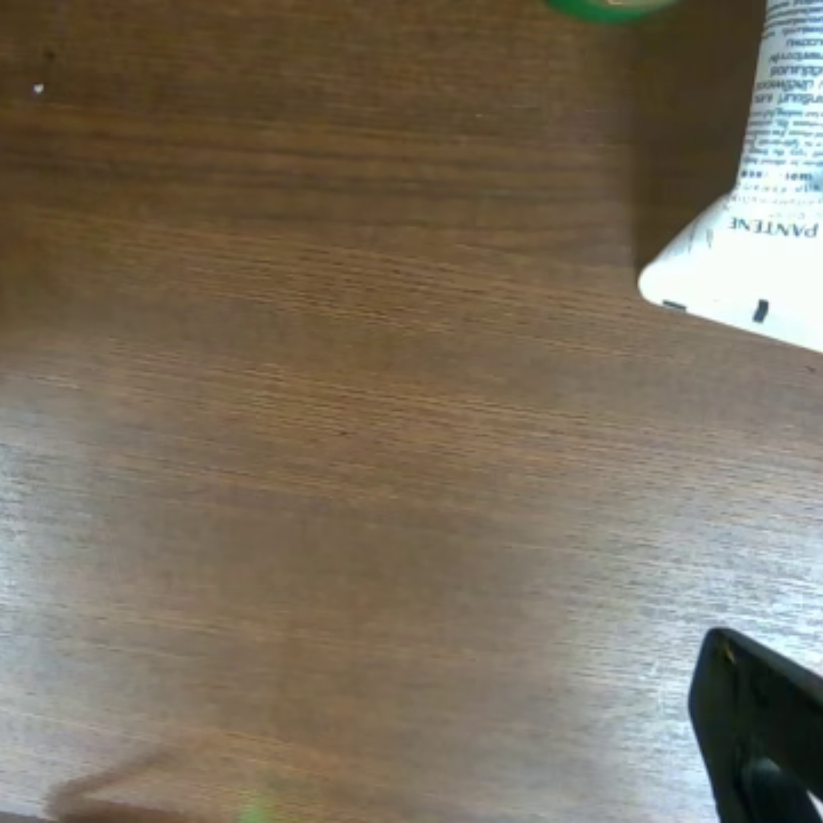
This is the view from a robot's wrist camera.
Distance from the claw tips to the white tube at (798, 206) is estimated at 0.181 m.
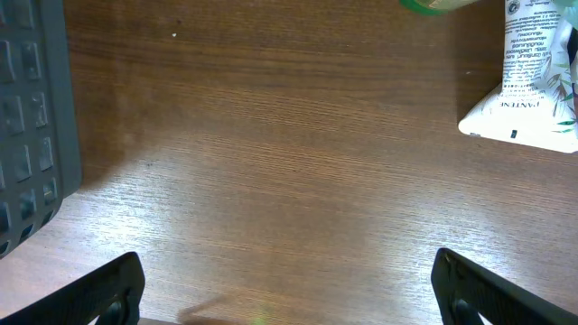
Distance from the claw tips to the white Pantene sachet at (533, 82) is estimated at 0.206 m.
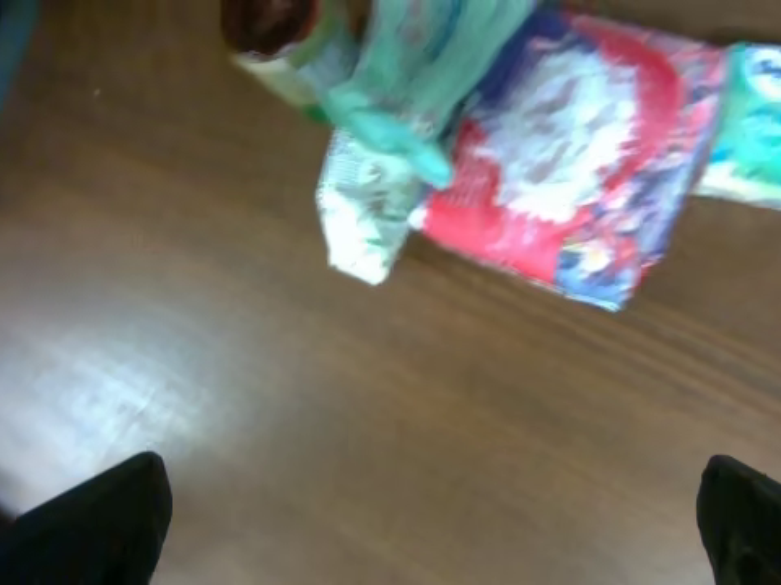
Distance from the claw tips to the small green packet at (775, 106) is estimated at 0.267 m.
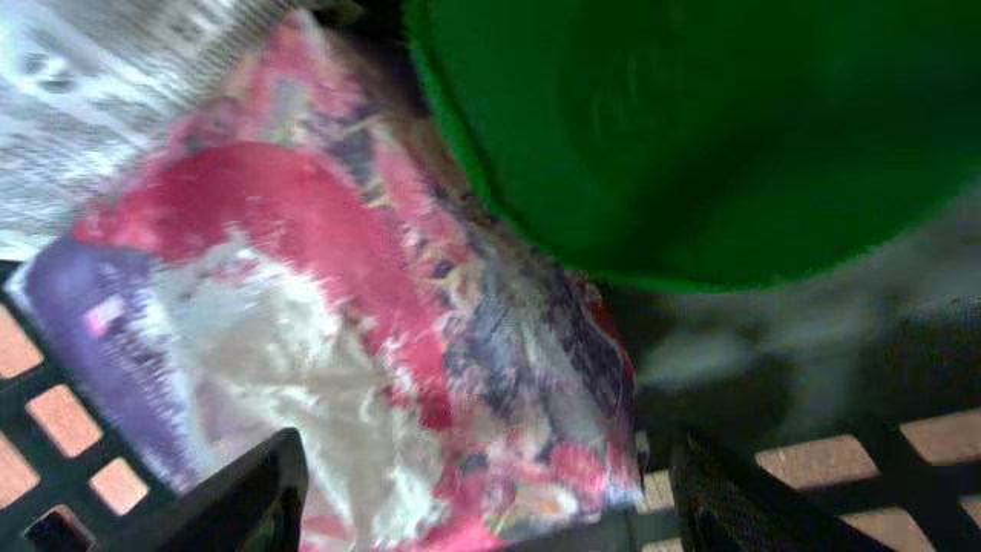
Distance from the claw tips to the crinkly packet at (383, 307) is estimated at 0.035 m.
